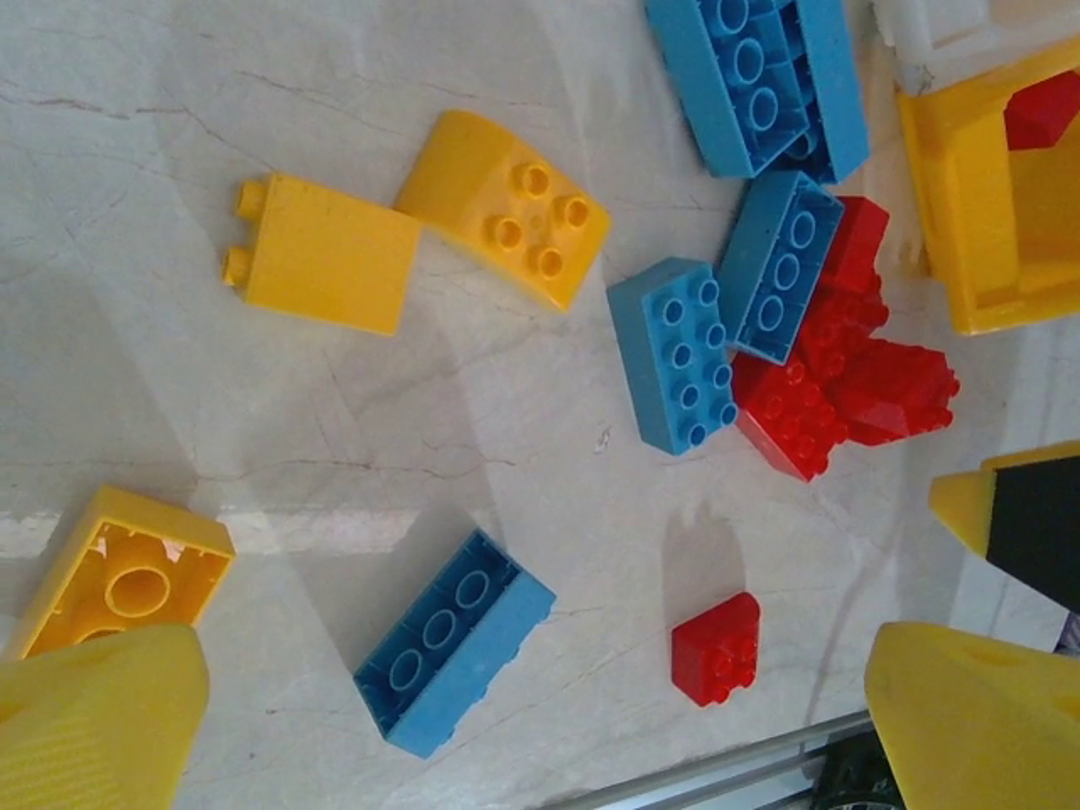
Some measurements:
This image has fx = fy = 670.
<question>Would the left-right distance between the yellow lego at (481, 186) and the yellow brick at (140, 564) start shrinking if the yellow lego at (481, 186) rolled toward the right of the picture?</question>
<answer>no</answer>
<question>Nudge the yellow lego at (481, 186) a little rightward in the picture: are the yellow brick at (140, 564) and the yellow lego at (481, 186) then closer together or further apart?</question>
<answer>further apart</answer>
